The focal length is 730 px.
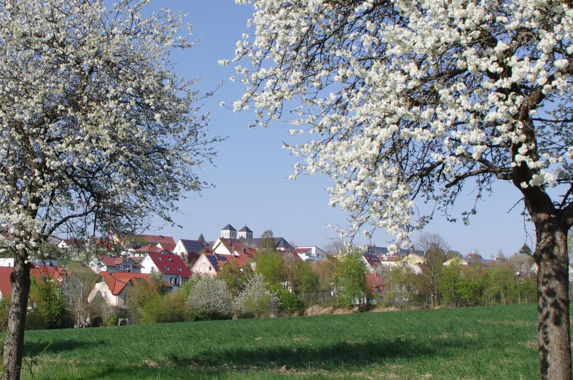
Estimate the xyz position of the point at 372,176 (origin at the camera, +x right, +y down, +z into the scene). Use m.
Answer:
(1.03, -0.18, 9.45)

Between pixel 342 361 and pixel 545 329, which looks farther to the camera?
pixel 342 361

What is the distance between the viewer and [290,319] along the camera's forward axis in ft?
205

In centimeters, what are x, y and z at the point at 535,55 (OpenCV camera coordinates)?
(292, -163, 924)

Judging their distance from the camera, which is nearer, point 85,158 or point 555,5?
point 555,5

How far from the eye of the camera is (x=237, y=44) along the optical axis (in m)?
10.7

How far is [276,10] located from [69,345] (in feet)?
87.9

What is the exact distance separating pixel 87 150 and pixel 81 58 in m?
2.15

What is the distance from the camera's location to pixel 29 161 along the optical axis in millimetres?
14719

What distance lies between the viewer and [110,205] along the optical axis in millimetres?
15897

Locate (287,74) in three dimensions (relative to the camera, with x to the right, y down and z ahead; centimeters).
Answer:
(-2, -171, 1083)

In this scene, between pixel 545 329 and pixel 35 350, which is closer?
pixel 545 329

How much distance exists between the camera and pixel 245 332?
41.8 metres

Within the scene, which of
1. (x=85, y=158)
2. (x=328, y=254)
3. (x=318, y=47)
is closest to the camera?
(x=318, y=47)

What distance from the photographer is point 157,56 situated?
15.9 metres

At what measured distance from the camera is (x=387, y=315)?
214 ft

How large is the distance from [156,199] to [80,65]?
349 cm

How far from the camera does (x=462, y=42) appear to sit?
880 cm

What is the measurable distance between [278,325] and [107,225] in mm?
34488

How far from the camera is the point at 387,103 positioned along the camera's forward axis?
8.94m

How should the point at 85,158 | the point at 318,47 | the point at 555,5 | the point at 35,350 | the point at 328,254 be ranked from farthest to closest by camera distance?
the point at 35,350 → the point at 328,254 → the point at 85,158 → the point at 318,47 → the point at 555,5

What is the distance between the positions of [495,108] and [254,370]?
450 inches

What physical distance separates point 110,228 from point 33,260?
2.00 meters
